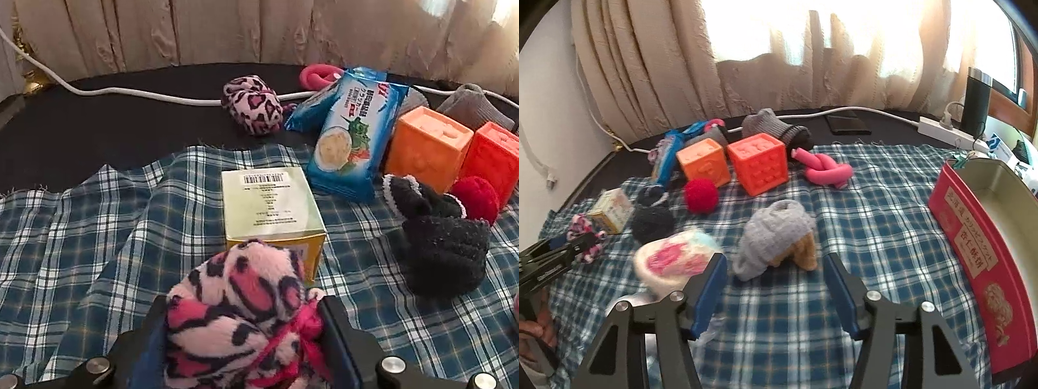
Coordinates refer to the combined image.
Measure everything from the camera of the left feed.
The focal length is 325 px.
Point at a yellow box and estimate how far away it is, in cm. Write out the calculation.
Location: (269, 207)
Edges: (225, 231), (323, 222)
Apparent span = √((323 − 225)² + (231 − 222)²) = 98 px
Actual span ≈ 4.5 cm
Distance from the camera = focal length × actual span ÷ apparent span = 325 × 4.5 ÷ 98 = 14.9 cm
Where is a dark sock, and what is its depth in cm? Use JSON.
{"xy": [435, 247], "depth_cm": 14.6}
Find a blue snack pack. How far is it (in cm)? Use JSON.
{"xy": [357, 135], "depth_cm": 21.4}
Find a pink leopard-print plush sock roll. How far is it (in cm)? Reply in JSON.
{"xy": [242, 322], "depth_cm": 9.7}
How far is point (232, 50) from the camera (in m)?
0.44
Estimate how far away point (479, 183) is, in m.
0.18
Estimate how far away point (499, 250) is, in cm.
17.9
